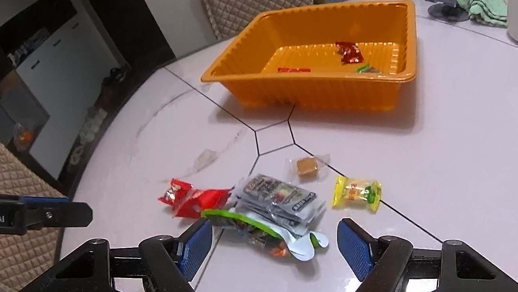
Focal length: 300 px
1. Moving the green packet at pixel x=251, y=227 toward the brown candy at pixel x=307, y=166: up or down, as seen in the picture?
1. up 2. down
1
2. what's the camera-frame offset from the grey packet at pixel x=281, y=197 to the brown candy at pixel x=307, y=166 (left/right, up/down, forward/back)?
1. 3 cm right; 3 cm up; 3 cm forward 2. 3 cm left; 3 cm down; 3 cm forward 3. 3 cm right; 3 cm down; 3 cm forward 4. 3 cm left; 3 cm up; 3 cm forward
1
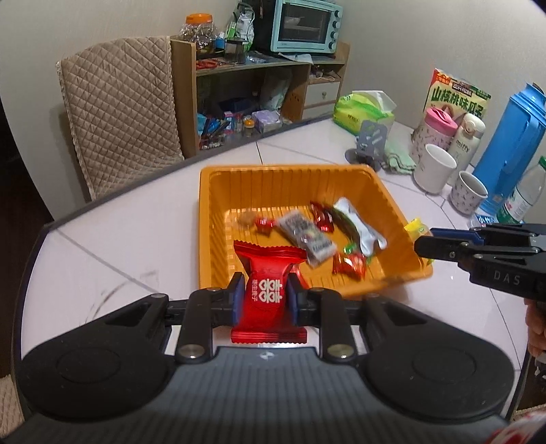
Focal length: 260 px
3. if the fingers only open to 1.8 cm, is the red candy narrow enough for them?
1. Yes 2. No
2
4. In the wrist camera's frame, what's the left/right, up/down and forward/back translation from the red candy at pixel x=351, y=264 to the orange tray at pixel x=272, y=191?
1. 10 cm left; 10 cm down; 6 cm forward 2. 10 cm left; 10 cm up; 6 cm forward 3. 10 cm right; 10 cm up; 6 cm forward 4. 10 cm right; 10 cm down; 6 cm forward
2
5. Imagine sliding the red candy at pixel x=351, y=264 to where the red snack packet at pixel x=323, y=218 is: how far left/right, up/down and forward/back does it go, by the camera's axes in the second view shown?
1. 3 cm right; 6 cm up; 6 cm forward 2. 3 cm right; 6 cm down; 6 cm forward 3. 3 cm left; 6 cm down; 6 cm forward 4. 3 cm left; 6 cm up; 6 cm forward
4
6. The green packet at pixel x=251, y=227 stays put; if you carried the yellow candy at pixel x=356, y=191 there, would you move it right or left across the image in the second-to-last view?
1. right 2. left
2
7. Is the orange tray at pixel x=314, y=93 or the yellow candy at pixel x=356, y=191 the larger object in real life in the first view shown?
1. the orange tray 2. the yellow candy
1
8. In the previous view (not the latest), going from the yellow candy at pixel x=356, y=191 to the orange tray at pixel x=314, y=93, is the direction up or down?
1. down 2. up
2
